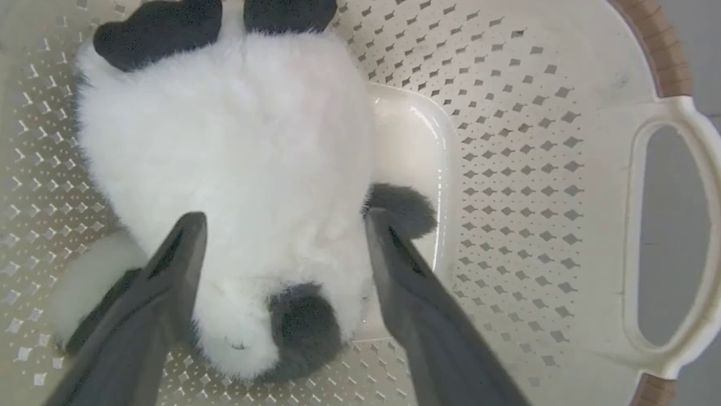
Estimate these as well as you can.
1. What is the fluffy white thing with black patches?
It is a plush toy.
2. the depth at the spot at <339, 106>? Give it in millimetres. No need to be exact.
182 millimeters.
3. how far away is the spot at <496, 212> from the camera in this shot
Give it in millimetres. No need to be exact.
288 millimeters.
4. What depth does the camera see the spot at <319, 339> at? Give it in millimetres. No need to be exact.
202 millimeters.
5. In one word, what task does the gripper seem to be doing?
Grasping
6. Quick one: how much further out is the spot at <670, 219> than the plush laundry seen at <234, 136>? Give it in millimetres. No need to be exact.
207 millimeters.
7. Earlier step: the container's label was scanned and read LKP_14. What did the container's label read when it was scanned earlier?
It read LKP_14.
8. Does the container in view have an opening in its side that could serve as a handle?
Yes, it does.
